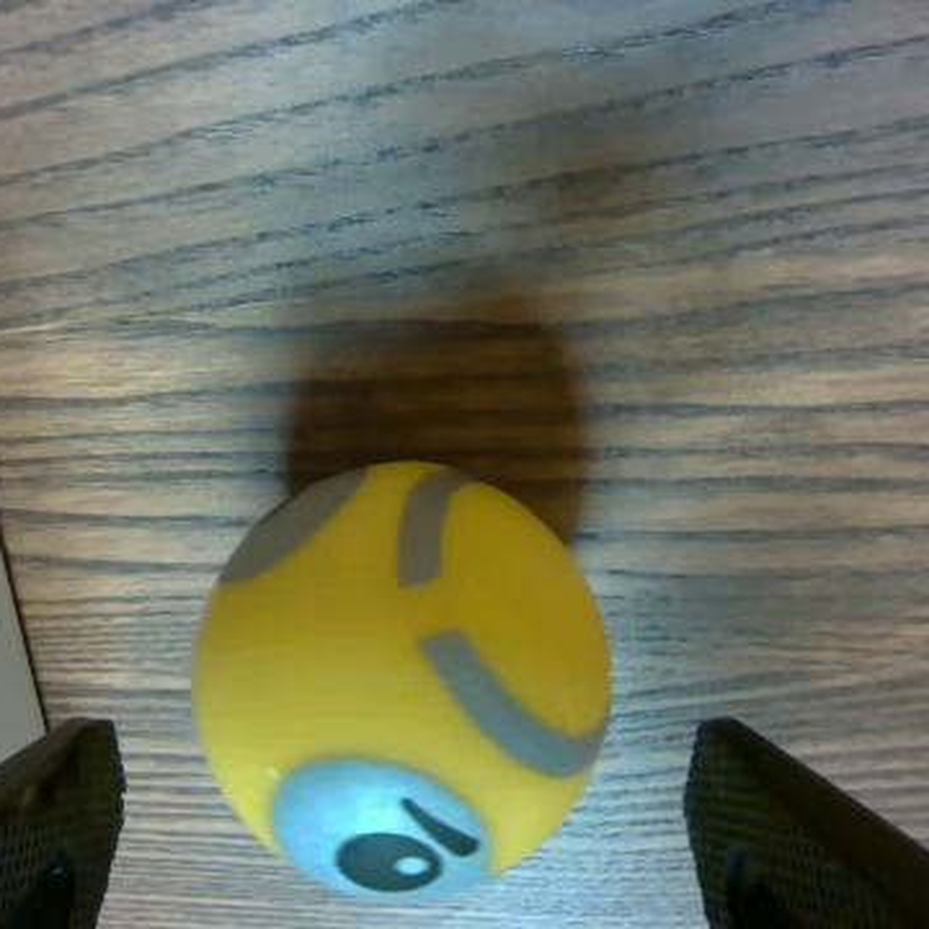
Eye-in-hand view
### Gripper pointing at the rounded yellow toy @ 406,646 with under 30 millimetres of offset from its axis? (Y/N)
Y.

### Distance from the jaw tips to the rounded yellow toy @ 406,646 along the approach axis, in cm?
Approx. 0.5 centimetres.

